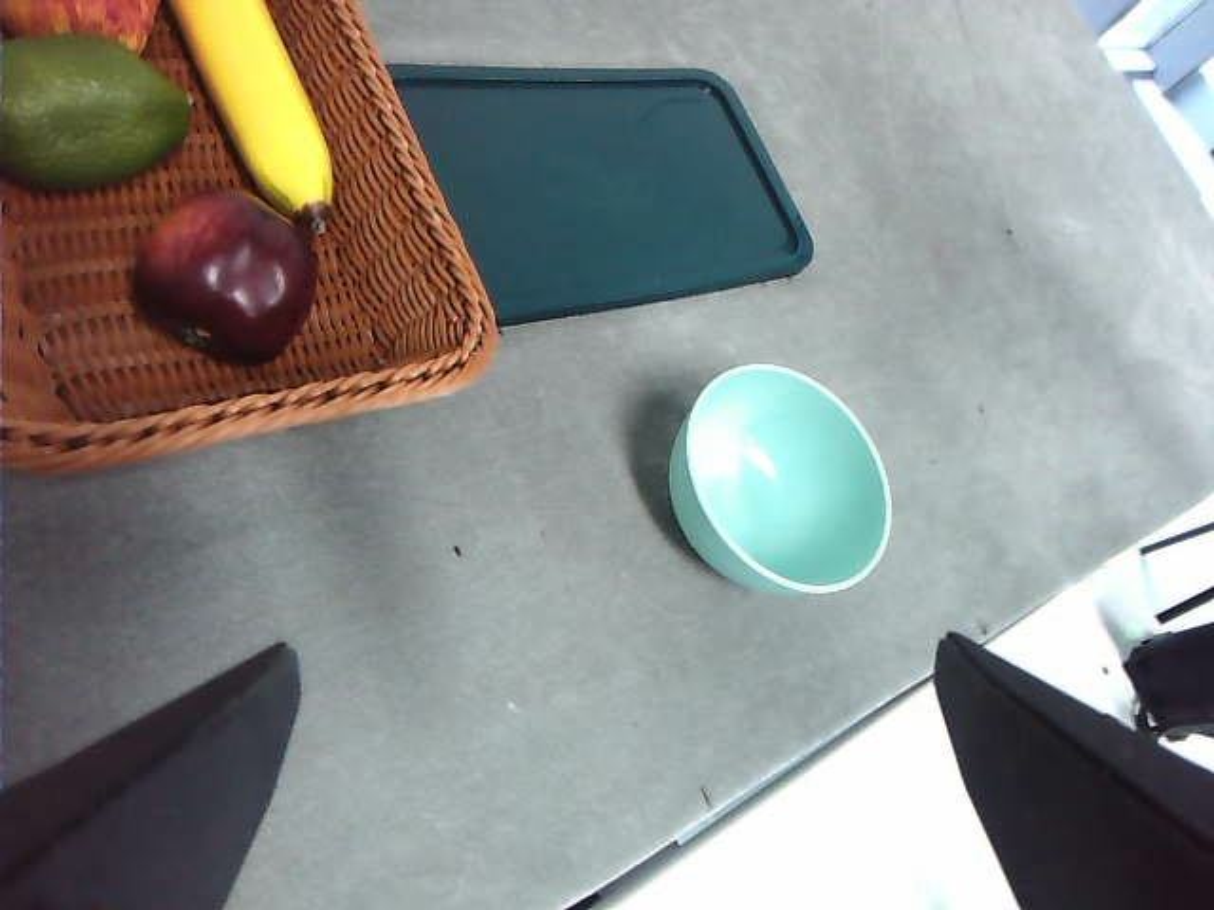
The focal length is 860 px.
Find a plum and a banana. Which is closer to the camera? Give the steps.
Plum: pixel (228, 273), depth: about 32.1 cm
Banana: pixel (255, 97), depth: about 37.8 cm
Depths: 32.1 < 37.8
Closer to the camera: plum
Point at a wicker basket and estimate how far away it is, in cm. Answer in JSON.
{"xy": [408, 285], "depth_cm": 38.7}
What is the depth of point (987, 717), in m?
0.106
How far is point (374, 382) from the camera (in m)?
0.332
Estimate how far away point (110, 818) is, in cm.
8.4
